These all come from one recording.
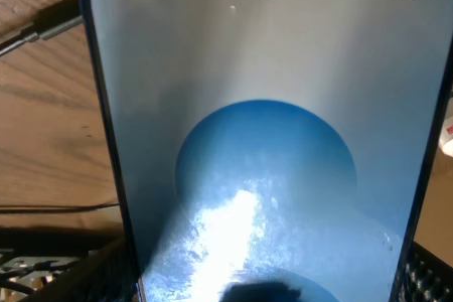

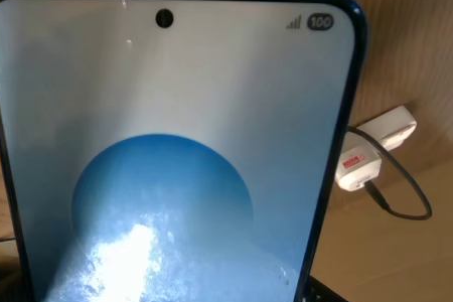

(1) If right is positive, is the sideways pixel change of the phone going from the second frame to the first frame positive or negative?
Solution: Positive.
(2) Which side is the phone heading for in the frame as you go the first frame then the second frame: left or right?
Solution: Left.
